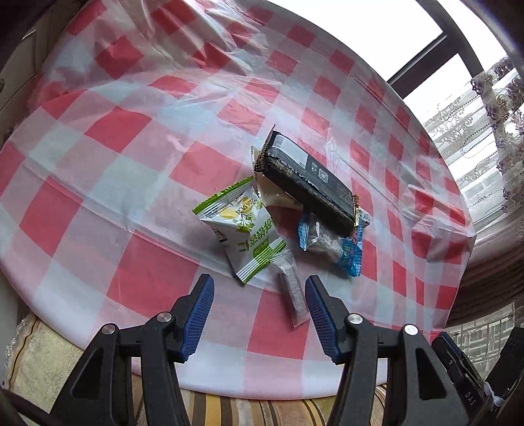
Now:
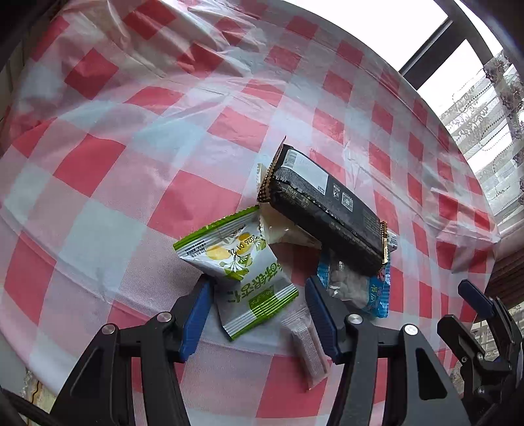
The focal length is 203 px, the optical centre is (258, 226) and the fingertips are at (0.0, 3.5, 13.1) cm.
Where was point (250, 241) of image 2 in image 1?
[250, 203]
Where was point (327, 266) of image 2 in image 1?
[307, 222]
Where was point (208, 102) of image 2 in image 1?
[217, 93]
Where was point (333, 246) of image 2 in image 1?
[313, 209]
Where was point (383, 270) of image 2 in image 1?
[355, 234]
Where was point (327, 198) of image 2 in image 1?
[307, 171]
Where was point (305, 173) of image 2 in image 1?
[290, 152]
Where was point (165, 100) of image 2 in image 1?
[182, 88]
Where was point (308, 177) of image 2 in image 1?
[292, 155]
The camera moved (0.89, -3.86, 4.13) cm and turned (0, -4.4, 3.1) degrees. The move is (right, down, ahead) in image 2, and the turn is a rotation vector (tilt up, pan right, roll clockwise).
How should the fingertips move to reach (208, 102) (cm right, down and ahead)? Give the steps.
Same point in image 1: (217, 93)
Lens distortion: too large to triangulate
Depth ~ 20.0 cm
Right of the camera ~ -5.9 cm
Down from the camera ~ -14.6 cm
Offset = (right, down, depth) - fingertips = (-5.9, -14.6, 20.0) - (0.0, 3.5, 13.1) = (-5.9, -18.1, 6.9) cm
Would closing now pinch that exact spot? no
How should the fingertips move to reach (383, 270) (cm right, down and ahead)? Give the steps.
Same point in image 1: (355, 234)
Lens distortion: too large to triangulate
Depth ~ 16.4 cm
Right of the camera ~ 11.9 cm
Down from the camera ~ 4.1 cm
Offset = (right, down, depth) - fingertips = (11.9, 4.1, 16.4) - (0.0, 3.5, 13.1) = (11.9, 0.6, 3.3) cm
Would closing now pinch that exact spot? no
